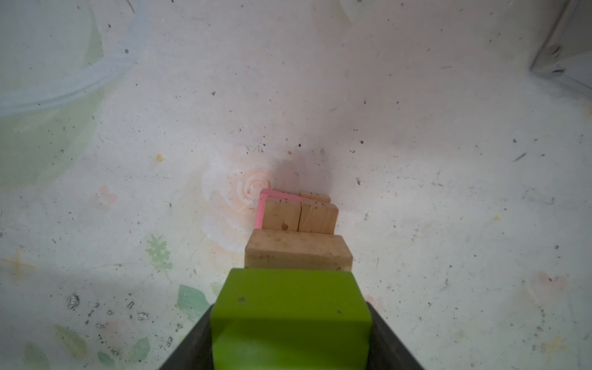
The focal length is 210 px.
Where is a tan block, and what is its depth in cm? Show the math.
Pixel: (276, 249)
Edges: (245, 248), (350, 251)
Apparent span = √((350 - 245)² + (251 - 248)²) = 105 px
Real span ≈ 5.9 cm
Distance from the camera = focal length · real span / apparent span = 210 · 5.9 / 105 = 11.8 cm
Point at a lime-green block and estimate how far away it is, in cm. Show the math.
Pixel: (290, 319)
Edges: (210, 319), (371, 319)
Apparent span = 371 - 210 = 161 px
Real span ≈ 6.1 cm
Distance from the camera = focal length · real span / apparent span = 210 · 6.1 / 161 = 8.0 cm
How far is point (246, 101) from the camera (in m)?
0.168
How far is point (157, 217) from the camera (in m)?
0.188
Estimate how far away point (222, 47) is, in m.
0.160
